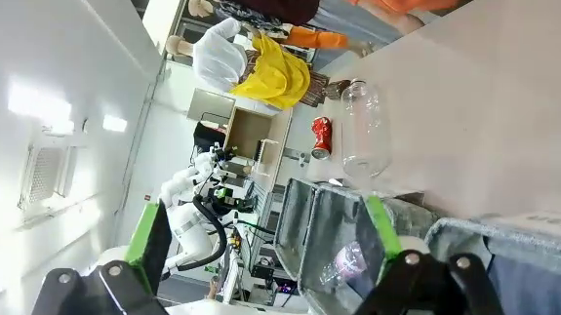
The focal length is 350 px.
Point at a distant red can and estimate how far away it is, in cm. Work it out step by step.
Pixel: (321, 137)
Opposite edges: (321, 117), (321, 158)
Span in the image = 158 − 117 = 41 px
True span ≈ 12.2 cm
Distance = focal length × true span / span in the image = 350 × 12.2 / 41 = 104.1 cm
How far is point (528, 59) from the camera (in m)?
0.329
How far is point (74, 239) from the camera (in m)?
3.462
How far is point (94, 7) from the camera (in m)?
2.939
